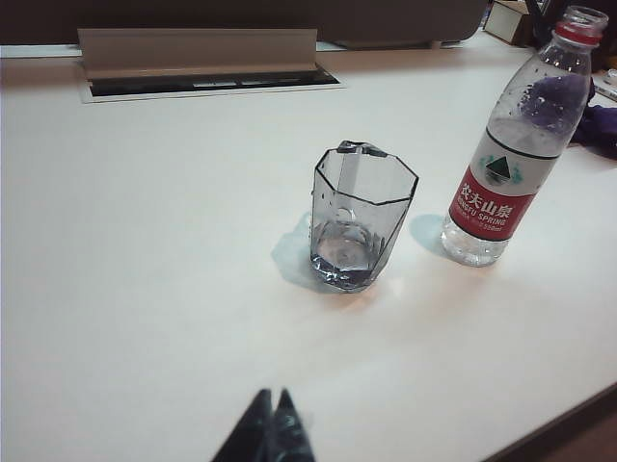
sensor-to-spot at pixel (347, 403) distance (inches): 12
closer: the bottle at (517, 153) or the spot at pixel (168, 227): bottle at (517, 153)
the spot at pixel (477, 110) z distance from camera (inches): 29
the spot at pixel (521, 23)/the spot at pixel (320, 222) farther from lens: spot at pixel (521, 23)
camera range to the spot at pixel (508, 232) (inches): 16
